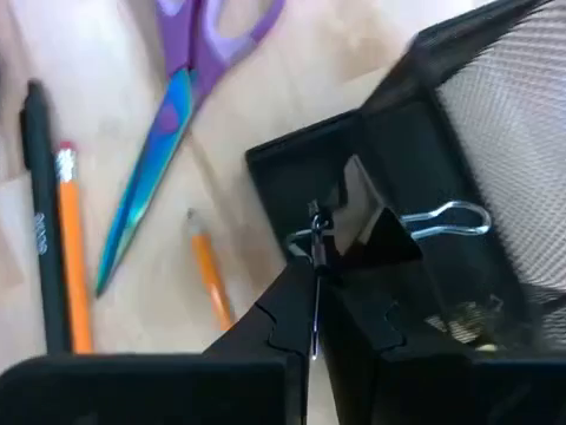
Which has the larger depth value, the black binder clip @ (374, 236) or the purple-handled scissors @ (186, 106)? purple-handled scissors
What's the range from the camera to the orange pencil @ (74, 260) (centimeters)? 18.3
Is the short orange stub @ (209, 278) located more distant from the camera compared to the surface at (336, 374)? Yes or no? Yes
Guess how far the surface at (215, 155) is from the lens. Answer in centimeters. 19.2
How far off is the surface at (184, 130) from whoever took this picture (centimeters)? 19.2
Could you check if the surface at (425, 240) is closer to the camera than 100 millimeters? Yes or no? No
